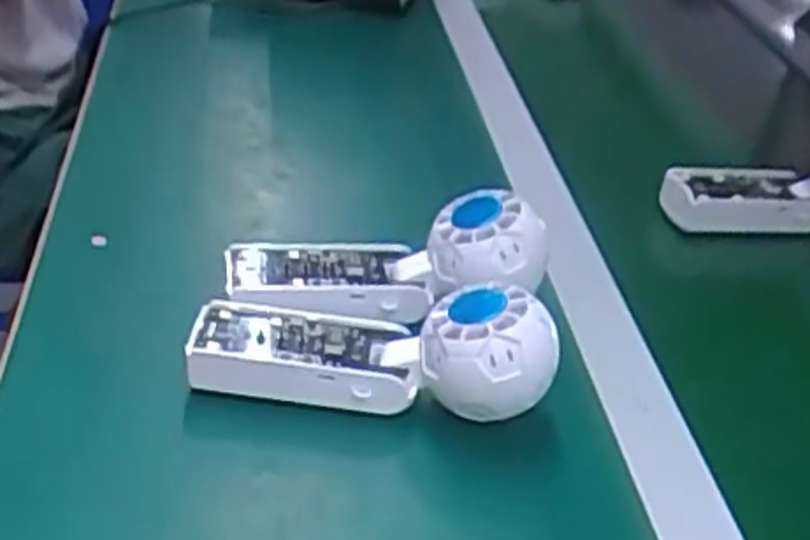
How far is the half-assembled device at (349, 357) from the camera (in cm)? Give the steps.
Opposite edges: (184, 354), (558, 354)
True span ≈ 17.8 cm
Span in pixels = 558 - 184 = 374 px
Focal length ≈ 1010 px
Depth = focal length * true span / span in pixels = 1010 * 17.8 / 374 = 48.1 cm
